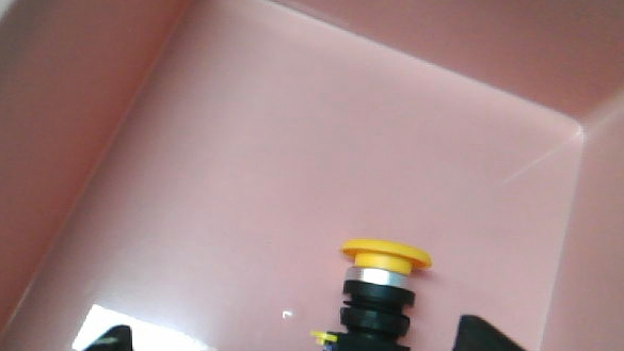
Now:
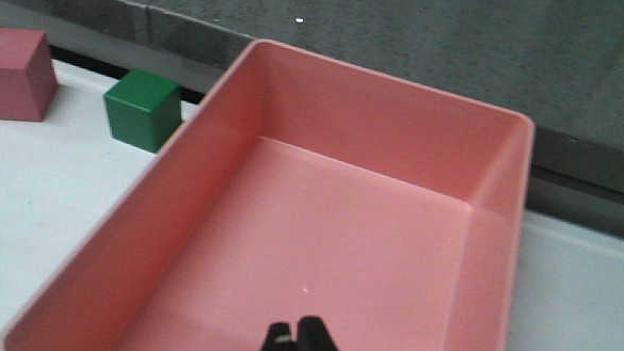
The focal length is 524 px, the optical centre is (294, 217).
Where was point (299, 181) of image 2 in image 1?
[284, 84]
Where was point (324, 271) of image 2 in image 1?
[325, 275]
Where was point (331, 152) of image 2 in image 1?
[344, 19]
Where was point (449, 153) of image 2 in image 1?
[575, 44]
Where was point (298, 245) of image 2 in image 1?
[280, 224]
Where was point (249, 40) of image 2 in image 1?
out of view
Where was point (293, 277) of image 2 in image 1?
[271, 292]
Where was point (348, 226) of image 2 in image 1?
[369, 179]
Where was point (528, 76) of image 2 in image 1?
out of view
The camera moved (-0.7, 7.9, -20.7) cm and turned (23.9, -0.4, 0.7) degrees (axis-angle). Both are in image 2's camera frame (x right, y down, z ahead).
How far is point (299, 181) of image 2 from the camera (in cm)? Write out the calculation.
In image 1: (284, 84)
Lens distortion: small
Corrected for the turn = (284, 84) rotated by (-23.9, 0.4, -0.7) degrees = (288, 306)
Disparity in y = 306 − 181 = 125 px
Pixels from centre = 306 − 217 = 89 px
Depth = (focal length × move down − pixels from centre × move ahead) ÷ disparity = (524 × 7.9 − 89 × (-20.7)) ÷ 125 = (4139.6 − (-1842.3)) ÷ 125 = 5981.9 ÷ 125 = 47.9 cm
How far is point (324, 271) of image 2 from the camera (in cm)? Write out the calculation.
In image 1: (325, 275)
Lens distortion: small
Corrected for the turn = (325, 275) rotated by (-23.9, 0.4, -0.7) degrees = (336, 522)
Disparity in y = 522 − 271 = 251 px
Pixels from centre = 522 − 217 = 305 px
Depth = (focal length × move down − pixels from centre × move ahead) ÷ disparity = (524 × 7.9 − 305 × (-20.7)) ÷ 251 = (4139.6 − (-6313.5)) ÷ 251 = 10453.1 ÷ 251 = 41.6 cm
